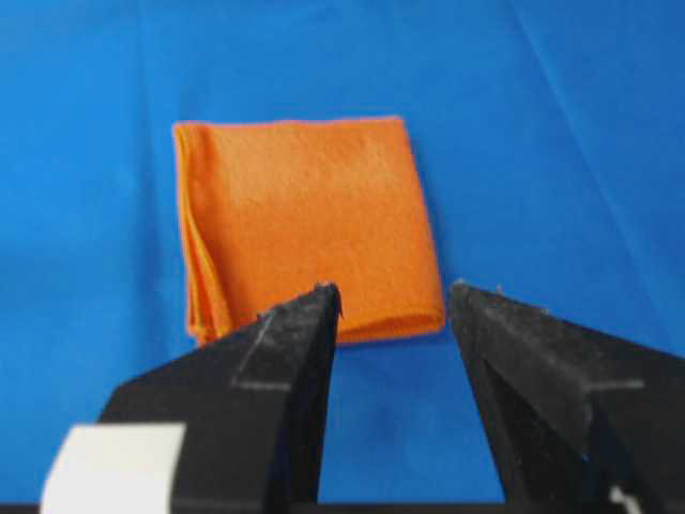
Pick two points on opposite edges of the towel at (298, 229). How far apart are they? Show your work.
Actual size: about 14.2 cm
Opposite edges: (182, 238), (428, 221)
Size in pixels = sqrt((428 - 182)^2 + (238 - 221)^2) = 247 px
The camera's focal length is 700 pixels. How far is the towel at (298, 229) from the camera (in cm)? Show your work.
Distance = focal length * actual size / size in pixels = 700 * 14.2 / 247 = 40.2 cm
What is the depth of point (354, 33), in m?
0.516
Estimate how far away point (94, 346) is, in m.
0.372
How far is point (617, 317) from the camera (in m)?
0.387
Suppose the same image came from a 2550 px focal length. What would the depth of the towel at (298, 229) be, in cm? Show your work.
Distance = focal length * actual size / size in pixels = 2550 * 14.2 / 247 = 146.6 cm
